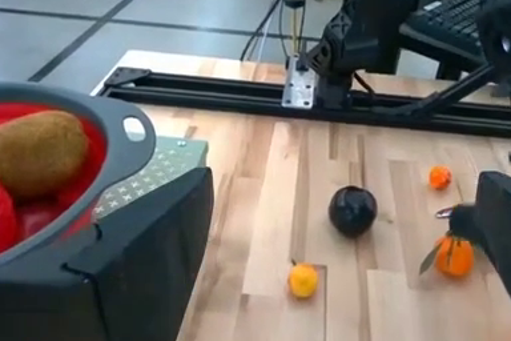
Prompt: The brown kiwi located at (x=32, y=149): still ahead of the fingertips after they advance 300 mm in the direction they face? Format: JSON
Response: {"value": false}

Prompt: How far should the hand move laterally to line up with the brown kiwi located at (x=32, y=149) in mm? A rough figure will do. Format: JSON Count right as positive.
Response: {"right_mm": -188}

